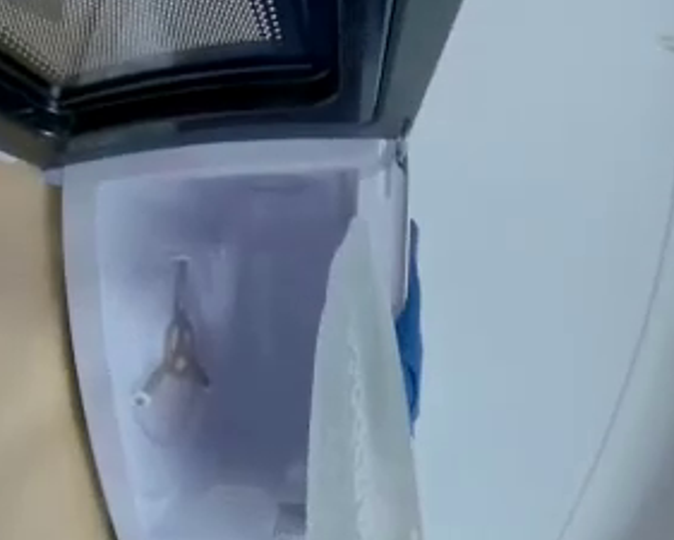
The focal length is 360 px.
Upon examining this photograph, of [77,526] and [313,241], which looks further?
[313,241]

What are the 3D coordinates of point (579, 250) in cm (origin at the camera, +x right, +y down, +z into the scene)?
(80.4, -9.9, 110.7)

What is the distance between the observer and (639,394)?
121.0cm

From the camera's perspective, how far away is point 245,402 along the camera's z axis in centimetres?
48.2

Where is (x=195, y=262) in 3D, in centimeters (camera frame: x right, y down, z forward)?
(-16.5, -1.3, 41.7)

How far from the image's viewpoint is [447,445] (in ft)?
4.039

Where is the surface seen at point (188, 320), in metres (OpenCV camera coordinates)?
(-0.168, 0.052, 0.391)

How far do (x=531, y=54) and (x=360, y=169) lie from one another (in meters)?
1.143

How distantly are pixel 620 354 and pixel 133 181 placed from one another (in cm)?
159.3

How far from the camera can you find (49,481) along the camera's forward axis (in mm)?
194

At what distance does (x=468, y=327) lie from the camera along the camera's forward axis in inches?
45.30

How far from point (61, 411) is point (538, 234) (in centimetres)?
124.4

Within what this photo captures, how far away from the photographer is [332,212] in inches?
18.89

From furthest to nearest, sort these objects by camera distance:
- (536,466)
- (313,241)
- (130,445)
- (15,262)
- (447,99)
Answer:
(536,466) > (447,99) > (313,241) > (130,445) > (15,262)

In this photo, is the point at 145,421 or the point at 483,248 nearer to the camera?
the point at 145,421

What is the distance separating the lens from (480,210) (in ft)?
3.567

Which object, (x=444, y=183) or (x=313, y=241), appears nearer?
(x=313, y=241)

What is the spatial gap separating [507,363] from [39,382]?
1.288m

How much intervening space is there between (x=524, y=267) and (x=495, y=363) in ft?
1.129

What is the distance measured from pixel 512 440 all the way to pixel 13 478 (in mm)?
1503

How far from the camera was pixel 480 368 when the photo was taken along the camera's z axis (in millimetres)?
1175

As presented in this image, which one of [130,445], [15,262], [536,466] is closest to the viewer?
[15,262]

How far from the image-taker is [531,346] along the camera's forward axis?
116.3 centimetres
